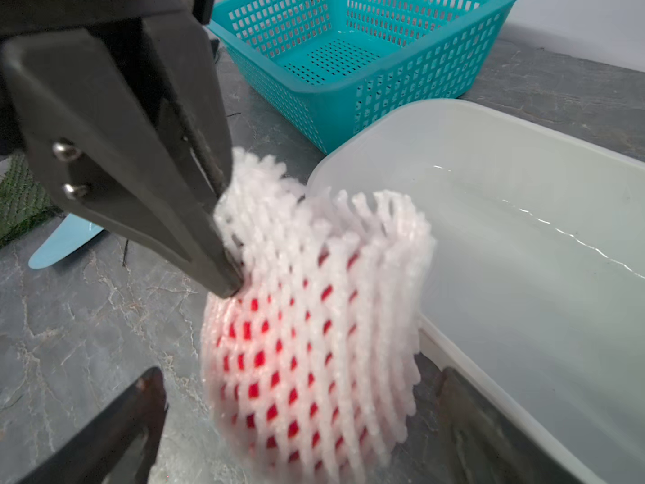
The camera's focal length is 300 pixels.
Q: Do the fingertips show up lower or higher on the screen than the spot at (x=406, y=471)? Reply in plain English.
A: The fingertips are higher in the frame.
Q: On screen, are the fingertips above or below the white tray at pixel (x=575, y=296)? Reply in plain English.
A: In the picture, the fingertips are below the white tray at pixel (x=575, y=296).
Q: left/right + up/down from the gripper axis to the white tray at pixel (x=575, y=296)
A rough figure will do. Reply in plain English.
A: To center the white tray at pixel (x=575, y=296) on the tool axis, the gripper moves 18 centimetres to the right and 4 centimetres down.
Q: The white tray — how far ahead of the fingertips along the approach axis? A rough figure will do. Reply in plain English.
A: The along-axis distance from the fingertips to the white tray works out to 9 centimetres.
